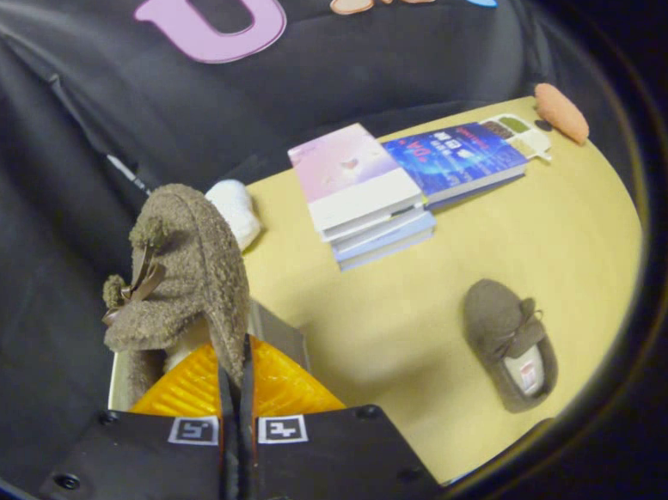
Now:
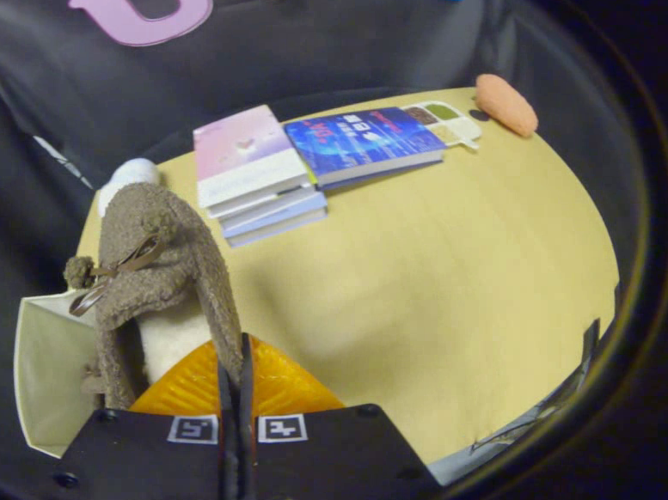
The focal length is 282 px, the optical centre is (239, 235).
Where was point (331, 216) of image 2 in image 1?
[437, 235]
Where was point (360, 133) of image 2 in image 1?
[454, 151]
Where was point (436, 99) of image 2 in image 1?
[505, 111]
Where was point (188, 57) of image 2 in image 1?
[268, 75]
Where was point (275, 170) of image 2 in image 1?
[387, 191]
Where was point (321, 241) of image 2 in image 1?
[432, 262]
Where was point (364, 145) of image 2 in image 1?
[461, 163]
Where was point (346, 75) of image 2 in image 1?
[419, 90]
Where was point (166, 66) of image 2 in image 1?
[246, 84]
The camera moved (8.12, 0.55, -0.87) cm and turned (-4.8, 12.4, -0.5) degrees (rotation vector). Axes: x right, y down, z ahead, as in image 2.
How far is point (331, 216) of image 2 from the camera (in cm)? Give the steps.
In image 1: (437, 235)
Lens distortion: too large to triangulate
Estimated depth: about 43.6 cm
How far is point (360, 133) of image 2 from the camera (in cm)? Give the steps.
In image 1: (454, 151)
Lens distortion: too large to triangulate
Estimated depth: about 44.7 cm
